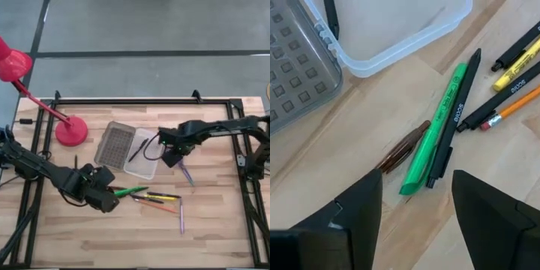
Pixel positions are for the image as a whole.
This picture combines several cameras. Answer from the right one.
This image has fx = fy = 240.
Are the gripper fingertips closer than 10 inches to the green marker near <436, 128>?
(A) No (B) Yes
B
